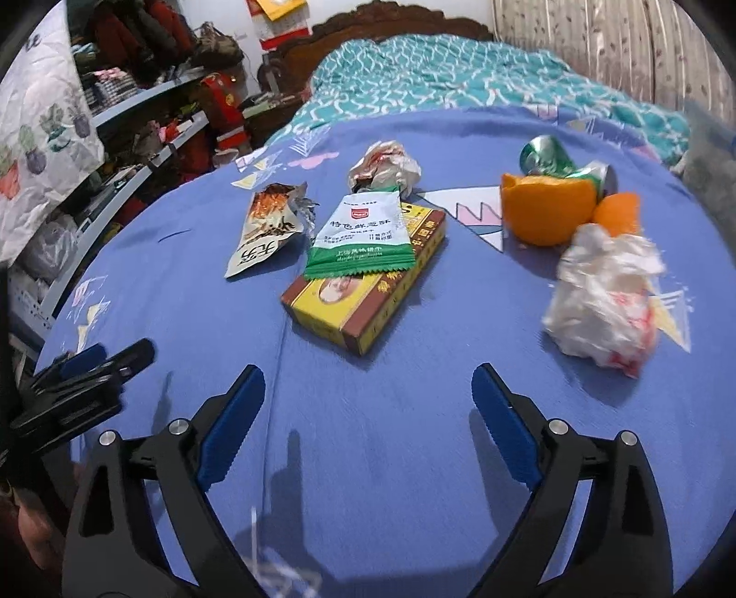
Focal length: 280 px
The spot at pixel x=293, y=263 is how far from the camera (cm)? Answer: roughly 22.7 centimeters
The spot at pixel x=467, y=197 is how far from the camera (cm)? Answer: roughly 25.5 centimeters
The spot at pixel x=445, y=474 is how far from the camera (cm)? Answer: roughly 11.3 centimeters
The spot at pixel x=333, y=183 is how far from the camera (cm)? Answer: roughly 31.9 centimeters
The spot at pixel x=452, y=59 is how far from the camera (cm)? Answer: roughly 123.8 centimeters
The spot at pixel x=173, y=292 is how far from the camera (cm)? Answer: roughly 23.8 centimeters
